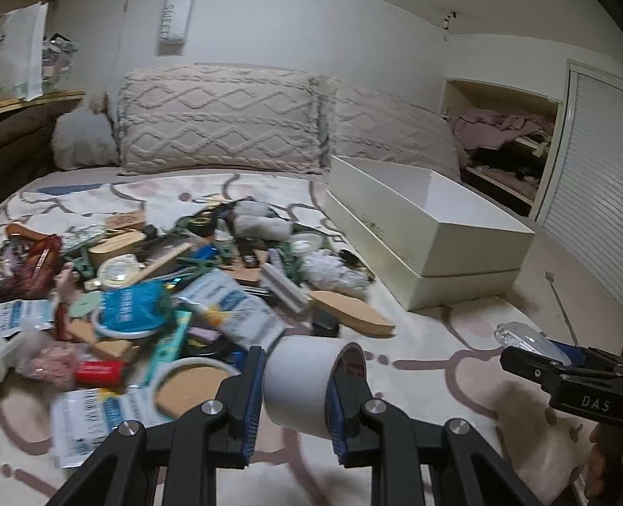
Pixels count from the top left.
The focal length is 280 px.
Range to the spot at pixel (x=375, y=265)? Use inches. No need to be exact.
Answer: ~15 inches
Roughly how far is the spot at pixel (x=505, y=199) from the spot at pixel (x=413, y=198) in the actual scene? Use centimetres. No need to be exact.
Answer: ~91 centimetres
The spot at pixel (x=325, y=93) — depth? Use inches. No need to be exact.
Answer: ~36 inches
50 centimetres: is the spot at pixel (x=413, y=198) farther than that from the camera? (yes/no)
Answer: yes
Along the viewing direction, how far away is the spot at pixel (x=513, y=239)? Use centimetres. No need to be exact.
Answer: ~33 centimetres
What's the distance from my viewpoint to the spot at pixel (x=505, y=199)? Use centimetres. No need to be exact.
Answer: ~113 centimetres
